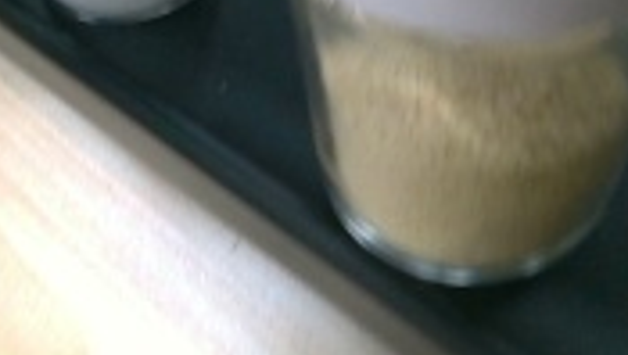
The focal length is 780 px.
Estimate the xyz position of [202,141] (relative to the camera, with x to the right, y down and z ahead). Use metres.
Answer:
(-0.027, -0.009, 0.186)

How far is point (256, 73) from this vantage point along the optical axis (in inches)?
7.82

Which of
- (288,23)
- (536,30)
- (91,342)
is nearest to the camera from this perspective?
(536,30)

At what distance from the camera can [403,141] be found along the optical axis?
134 mm

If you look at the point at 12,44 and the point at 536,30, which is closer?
the point at 536,30

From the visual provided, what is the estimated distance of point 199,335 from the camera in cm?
17.0

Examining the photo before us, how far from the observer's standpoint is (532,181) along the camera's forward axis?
0.137m

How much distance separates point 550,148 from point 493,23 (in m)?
0.031

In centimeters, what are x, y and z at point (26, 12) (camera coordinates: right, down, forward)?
(-8.1, -4.6, 21.1)

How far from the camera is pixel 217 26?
0.207 metres

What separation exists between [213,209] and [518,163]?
0.080 m

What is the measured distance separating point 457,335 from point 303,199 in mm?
44

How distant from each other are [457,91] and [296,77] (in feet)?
0.277

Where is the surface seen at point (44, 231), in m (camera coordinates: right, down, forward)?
(-0.065, 0.013, 0.187)

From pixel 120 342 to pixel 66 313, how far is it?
0.015 m

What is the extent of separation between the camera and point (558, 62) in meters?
0.114

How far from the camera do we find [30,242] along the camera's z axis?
18.6 cm

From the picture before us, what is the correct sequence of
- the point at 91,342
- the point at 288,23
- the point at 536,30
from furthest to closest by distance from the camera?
the point at 288,23 > the point at 91,342 > the point at 536,30

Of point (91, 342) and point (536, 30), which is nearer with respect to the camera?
point (536, 30)

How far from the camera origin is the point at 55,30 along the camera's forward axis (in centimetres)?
20.7

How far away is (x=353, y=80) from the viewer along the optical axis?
0.129 m

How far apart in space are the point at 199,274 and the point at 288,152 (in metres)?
0.035
